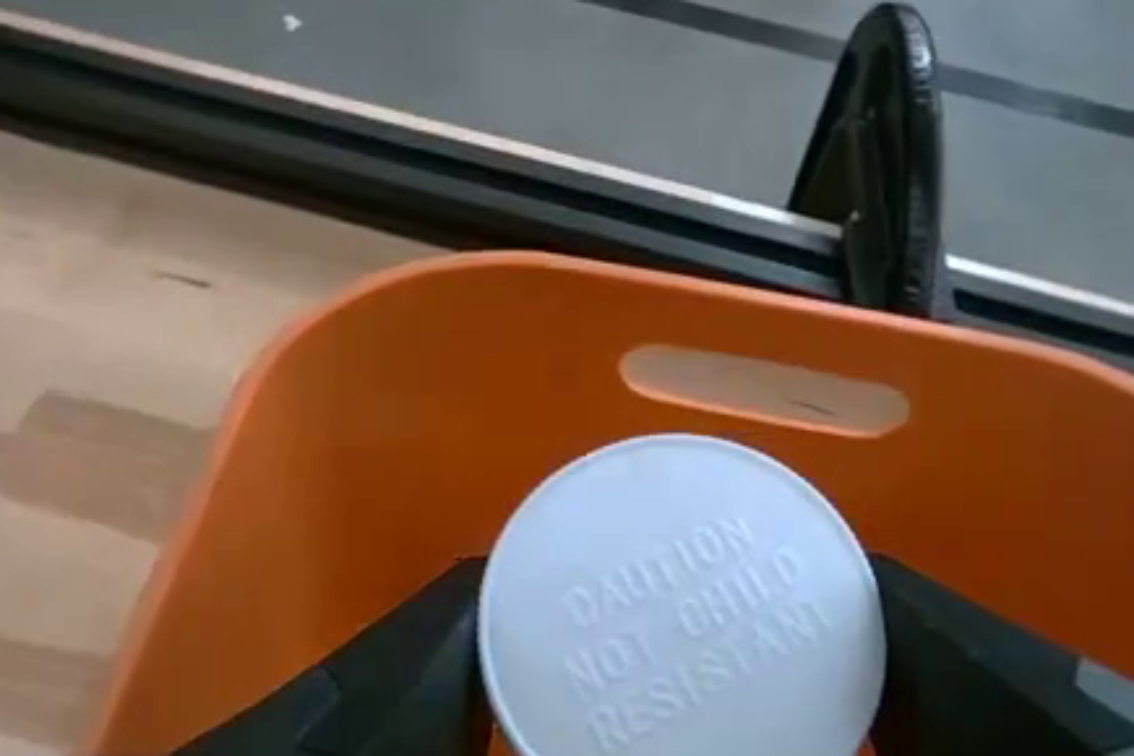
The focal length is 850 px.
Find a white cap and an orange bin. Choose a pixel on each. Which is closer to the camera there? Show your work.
White cap: pixel (681, 650), depth ≈ 8.8 cm
Orange bin: pixel (1051, 488), depth ≈ 14.3 cm
Compare the depths: 8.8 < 14.3
Answer: white cap
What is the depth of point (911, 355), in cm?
13.2
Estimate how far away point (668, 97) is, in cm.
113.8
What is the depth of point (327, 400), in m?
0.134
